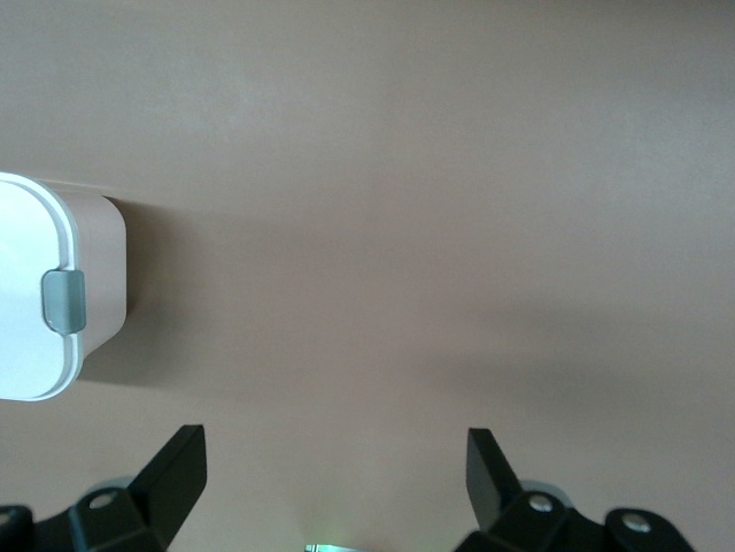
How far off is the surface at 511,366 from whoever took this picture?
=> Its depth is about 59.9 centimetres.
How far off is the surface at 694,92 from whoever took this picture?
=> Its depth is about 51.8 centimetres.
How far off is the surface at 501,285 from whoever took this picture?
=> Its depth is about 57.6 centimetres.
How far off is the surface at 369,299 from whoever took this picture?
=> Its depth is about 58.6 centimetres.
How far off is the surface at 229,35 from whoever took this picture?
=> Its depth is about 52.2 centimetres.
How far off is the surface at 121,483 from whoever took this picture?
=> Its depth is about 66.3 centimetres.
